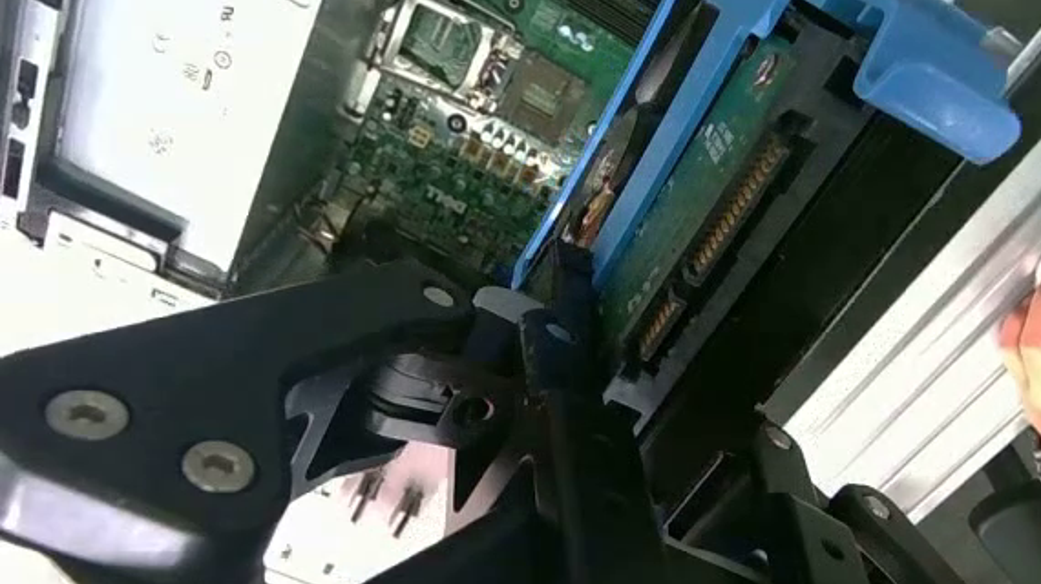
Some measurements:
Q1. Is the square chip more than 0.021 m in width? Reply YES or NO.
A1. YES

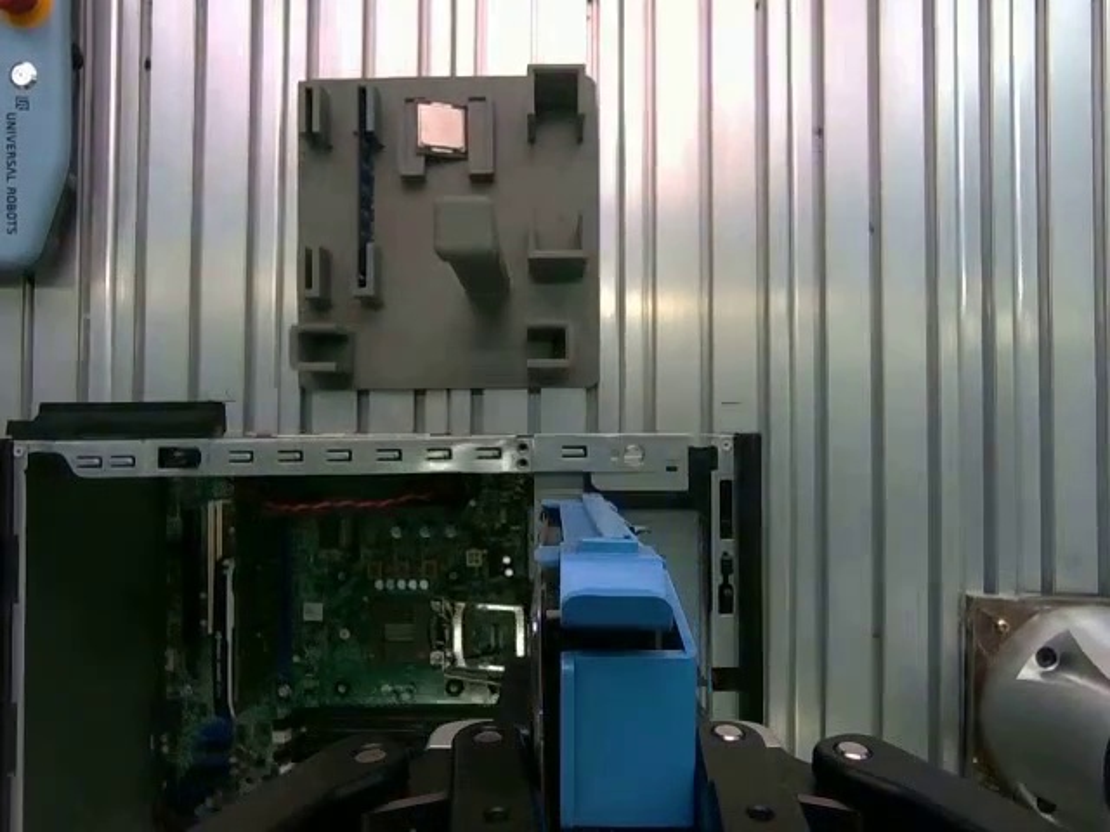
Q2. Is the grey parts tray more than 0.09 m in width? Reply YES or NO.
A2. YES

